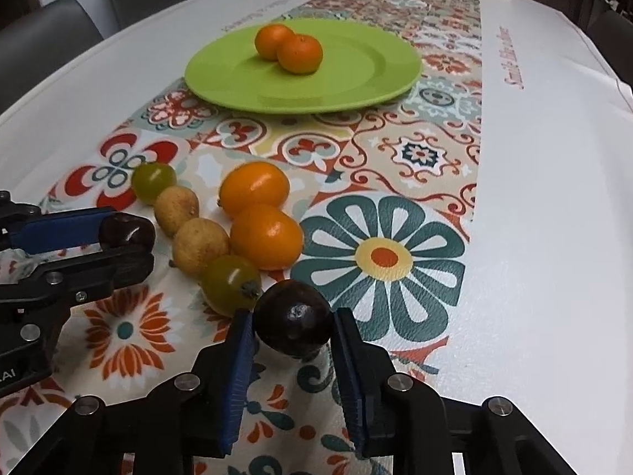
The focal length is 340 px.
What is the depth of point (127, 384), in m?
0.132
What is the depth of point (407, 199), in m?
0.192
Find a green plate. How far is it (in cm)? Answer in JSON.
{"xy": [369, 65], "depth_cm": 29.5}
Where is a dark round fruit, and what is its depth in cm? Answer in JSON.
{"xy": [292, 317], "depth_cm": 10.8}
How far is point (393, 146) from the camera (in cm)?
22.4
